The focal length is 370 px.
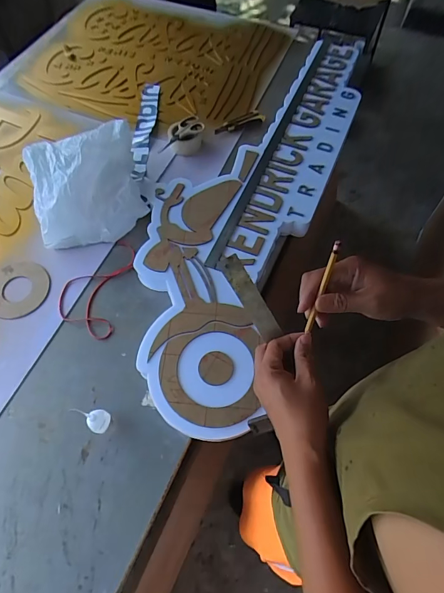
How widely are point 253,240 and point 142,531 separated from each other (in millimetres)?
681

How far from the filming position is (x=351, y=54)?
53.32 inches

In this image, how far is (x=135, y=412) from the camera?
2.616 feet

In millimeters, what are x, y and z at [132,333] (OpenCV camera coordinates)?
(-218, 90, 894)

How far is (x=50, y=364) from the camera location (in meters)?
0.850

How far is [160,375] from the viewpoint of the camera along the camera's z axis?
0.769 m

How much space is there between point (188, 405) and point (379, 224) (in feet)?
5.544

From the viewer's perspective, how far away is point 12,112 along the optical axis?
1206 millimetres

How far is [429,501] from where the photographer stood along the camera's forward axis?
0.699ft

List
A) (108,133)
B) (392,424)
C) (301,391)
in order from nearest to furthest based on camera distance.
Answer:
(392,424) < (301,391) < (108,133)

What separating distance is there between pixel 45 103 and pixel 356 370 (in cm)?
192.5

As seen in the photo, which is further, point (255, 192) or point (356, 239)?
point (356, 239)

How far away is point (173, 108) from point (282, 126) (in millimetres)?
405

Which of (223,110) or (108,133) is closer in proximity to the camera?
(108,133)

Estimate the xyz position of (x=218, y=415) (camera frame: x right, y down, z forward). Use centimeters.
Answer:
(-0.8, 23.9, 73.4)

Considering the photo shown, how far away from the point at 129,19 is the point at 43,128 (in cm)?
76.2

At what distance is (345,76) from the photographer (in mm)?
1323

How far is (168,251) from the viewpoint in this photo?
913 millimetres

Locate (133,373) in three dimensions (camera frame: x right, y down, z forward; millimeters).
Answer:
(-205, 177, 845)

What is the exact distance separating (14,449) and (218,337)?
485 mm

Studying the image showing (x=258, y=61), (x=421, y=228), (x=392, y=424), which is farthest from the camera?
(x=421, y=228)

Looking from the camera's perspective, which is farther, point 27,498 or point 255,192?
point 255,192

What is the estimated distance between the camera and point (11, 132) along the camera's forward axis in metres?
1.185
